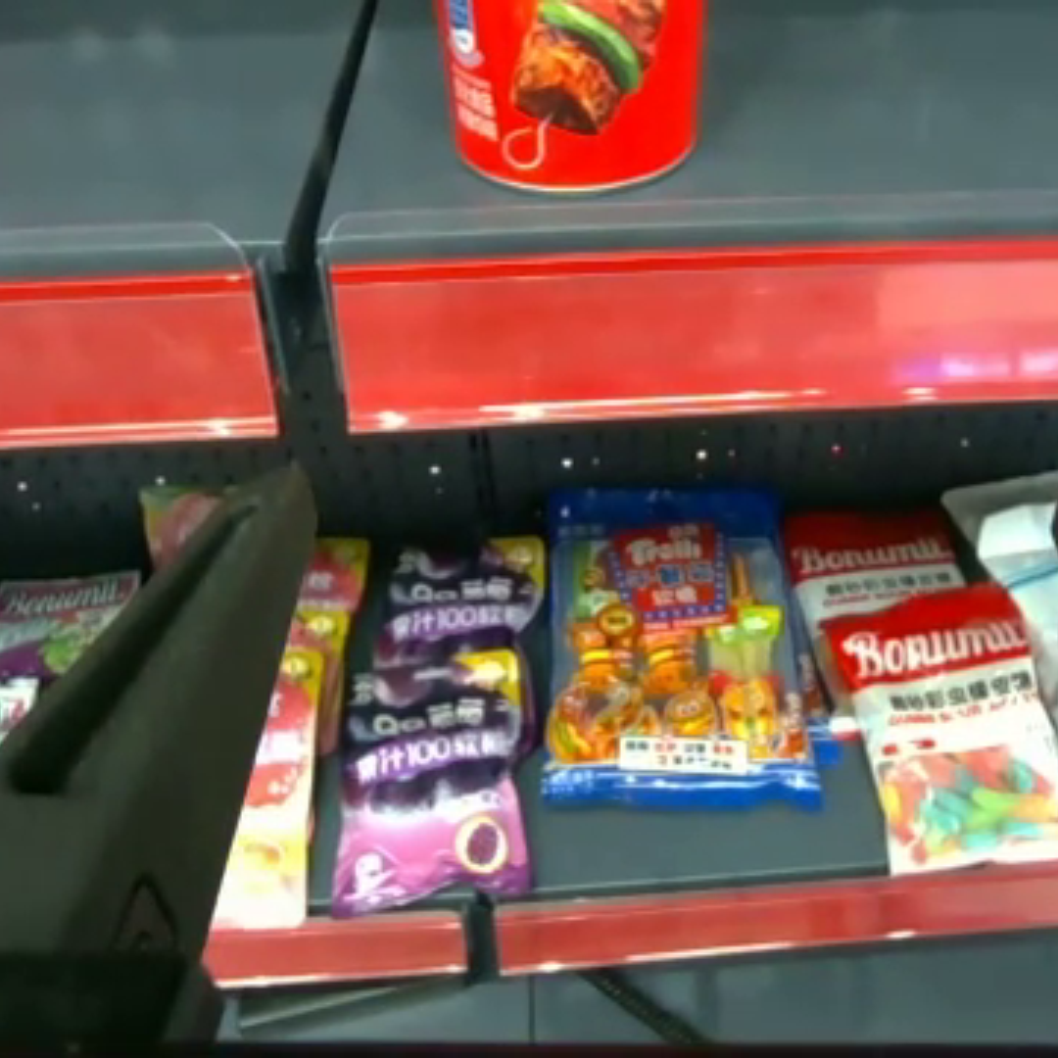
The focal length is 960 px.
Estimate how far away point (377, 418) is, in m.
0.280
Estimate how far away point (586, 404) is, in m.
0.281
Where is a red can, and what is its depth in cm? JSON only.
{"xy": [571, 69], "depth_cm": 25.1}
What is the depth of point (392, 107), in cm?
29.8
